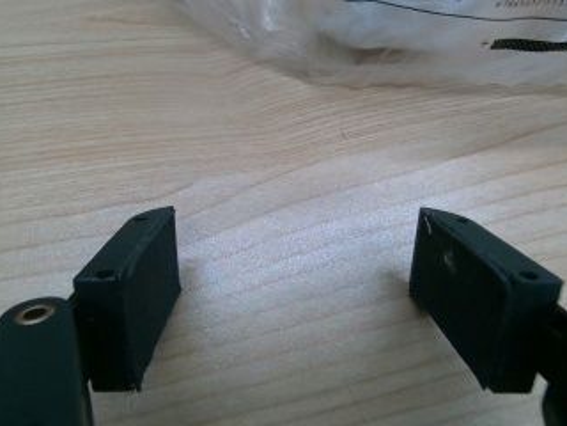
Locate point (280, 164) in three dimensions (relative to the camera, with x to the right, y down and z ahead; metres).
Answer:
(-0.001, -0.016, 0.128)

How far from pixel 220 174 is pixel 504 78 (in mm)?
116

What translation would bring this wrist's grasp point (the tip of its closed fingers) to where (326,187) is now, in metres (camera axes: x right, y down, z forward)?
(0.012, -0.016, 0.011)

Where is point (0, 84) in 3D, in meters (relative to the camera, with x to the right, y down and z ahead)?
(-0.108, -0.049, 0.139)

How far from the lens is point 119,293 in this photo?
61 millimetres

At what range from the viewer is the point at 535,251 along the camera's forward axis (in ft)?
0.387

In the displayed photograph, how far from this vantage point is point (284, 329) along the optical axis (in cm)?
10.2

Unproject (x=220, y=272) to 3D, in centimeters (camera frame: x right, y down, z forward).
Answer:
(-1.8, 1.7, 10.9)

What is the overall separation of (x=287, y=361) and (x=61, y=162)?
3.81 inches

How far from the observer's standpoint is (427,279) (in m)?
0.089

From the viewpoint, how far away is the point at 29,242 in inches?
4.29

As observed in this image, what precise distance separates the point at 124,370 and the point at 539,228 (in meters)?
0.122

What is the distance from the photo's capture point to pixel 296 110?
140mm

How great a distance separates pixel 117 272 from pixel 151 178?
2.59 inches

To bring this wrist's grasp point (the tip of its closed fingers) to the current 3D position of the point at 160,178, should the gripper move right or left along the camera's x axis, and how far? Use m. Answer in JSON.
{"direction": "left", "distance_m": 0.042}

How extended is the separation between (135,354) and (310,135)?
9.3 cm

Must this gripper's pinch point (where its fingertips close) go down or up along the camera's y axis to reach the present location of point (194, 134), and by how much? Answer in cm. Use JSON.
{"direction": "up", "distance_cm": 3.5}

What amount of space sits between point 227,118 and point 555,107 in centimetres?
12.1

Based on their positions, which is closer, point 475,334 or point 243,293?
point 475,334

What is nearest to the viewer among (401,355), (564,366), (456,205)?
(564,366)

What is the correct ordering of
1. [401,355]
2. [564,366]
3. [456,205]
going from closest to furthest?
[564,366], [401,355], [456,205]

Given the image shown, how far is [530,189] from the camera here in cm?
12.9

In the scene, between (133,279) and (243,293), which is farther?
(243,293)

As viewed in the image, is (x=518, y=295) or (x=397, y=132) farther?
(x=397, y=132)

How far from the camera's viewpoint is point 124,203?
0.386ft

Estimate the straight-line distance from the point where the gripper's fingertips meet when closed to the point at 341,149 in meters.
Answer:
0.039

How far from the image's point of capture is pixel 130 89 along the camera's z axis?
142 millimetres
